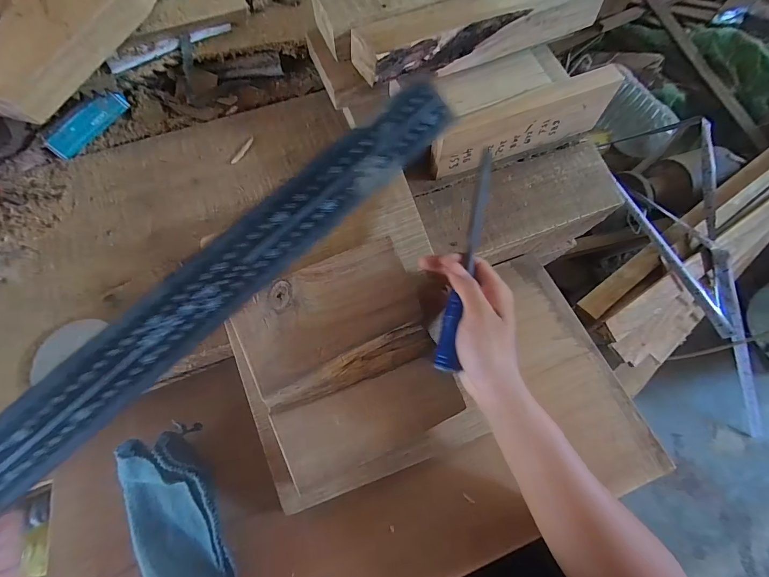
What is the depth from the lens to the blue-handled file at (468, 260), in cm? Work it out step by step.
Edges: (484, 150), (449, 372)
Real size parallel to the image plane ≈ 21.4 cm
Size in pixels = √((484 − 449)² + (372 − 150)²) = 225 px
Focal length ≈ 350 px
Distance = focal length × real size ÷ size in pixels = 350 × 21.4 ÷ 225 = 33.3 cm
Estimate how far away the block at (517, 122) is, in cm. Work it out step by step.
Edges: (432, 152), (619, 88)
Real size parallel to the image plane ≈ 24.0 cm
Size in pixels = √((619 − 432)² + (152 − 88)²) = 198 px
Distance = focal length × real size ÷ size in pixels = 350 × 24.0 ÷ 198 = 42.4 cm
